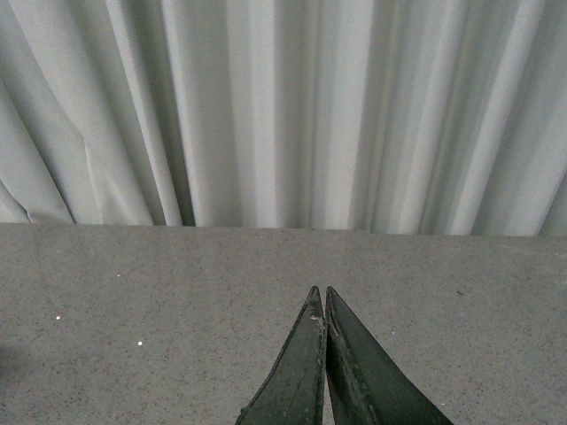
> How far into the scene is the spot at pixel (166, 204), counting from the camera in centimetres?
Along the camera's viewing axis, the spot at pixel (166, 204) is 65.0 centimetres out.
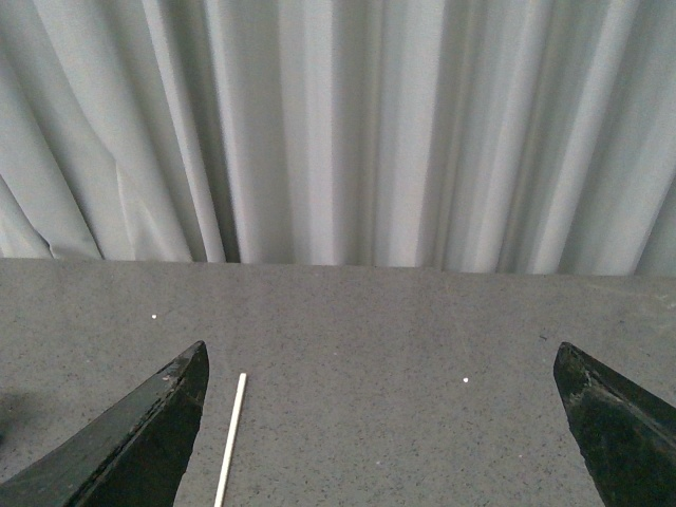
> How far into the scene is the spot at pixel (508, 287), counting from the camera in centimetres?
Along the camera's viewing axis, the spot at pixel (508, 287) is 62.8 centimetres out.
